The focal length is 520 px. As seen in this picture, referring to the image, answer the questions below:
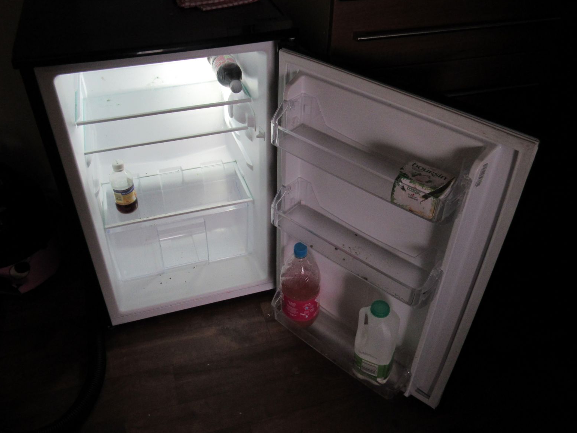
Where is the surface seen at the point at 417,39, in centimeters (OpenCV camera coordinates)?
(31, -43, 126)

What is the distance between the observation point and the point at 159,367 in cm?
156

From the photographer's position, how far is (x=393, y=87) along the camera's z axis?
1014 millimetres

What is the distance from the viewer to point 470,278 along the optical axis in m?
1.14

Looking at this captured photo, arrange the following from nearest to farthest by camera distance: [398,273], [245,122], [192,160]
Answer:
[398,273] → [245,122] → [192,160]

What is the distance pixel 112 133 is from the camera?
156 centimetres

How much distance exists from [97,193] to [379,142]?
2.79 ft

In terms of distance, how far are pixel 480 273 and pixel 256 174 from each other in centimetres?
75

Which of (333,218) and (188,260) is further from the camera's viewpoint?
(188,260)

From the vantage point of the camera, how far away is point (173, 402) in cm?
147

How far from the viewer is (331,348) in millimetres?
1529

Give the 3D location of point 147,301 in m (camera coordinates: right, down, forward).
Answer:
(-0.45, 0.27, 1.66)

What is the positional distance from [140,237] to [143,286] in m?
0.16

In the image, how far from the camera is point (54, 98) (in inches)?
45.1

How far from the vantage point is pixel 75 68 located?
1.13 m

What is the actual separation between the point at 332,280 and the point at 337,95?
1.91 feet

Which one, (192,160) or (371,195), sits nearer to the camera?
(371,195)

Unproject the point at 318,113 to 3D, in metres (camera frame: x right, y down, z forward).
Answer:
(0.07, -0.24, 1.23)

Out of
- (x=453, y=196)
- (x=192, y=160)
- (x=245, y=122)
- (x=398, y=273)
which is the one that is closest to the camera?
(x=453, y=196)

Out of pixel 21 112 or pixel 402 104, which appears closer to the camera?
pixel 402 104

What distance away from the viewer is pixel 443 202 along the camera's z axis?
0.97 meters

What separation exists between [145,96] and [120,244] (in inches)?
20.2

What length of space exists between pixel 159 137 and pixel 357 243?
64cm
